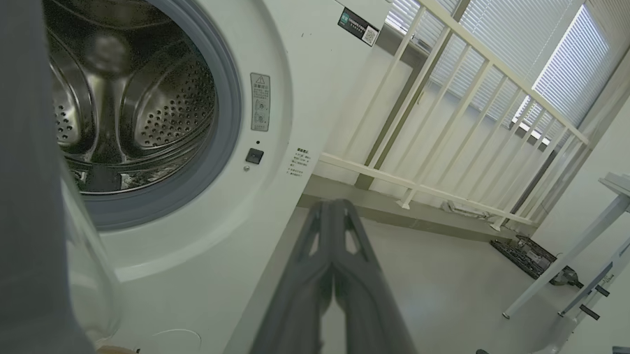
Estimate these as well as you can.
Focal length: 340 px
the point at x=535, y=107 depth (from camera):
62.5 inches
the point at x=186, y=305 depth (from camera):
22.0 inches
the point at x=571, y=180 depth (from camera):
73.0 inches
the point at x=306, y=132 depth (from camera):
19.1 inches
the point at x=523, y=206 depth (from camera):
75.5 inches
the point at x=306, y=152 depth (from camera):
19.8 inches
